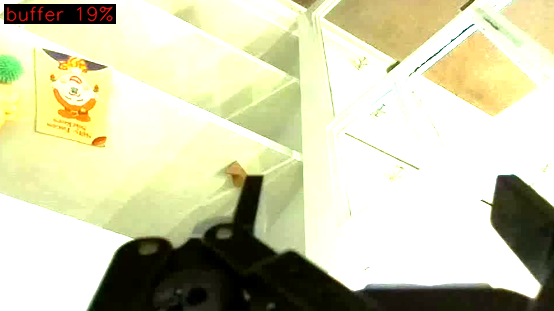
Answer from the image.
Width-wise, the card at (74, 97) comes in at 10.7 cm.
